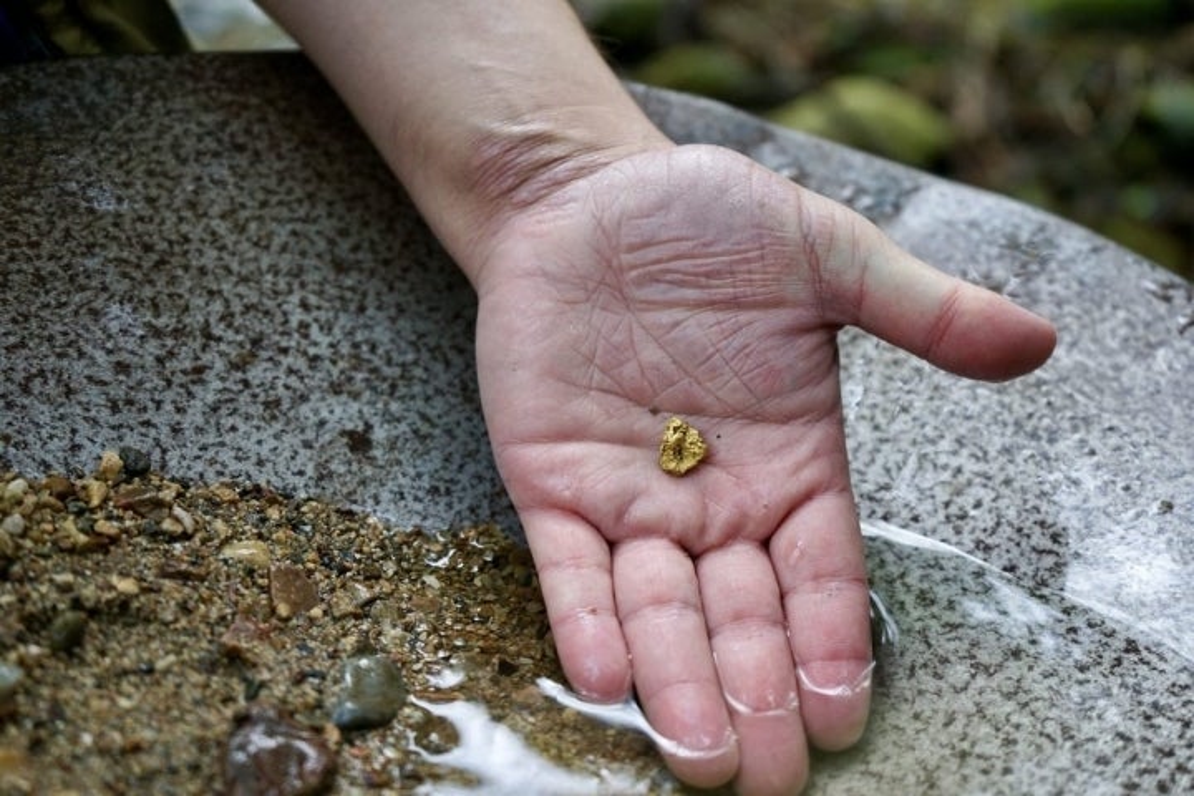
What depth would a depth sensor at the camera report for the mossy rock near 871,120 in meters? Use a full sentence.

Along the camera's viewing axis, the mossy rock near 871,120 is 1.36 m out.

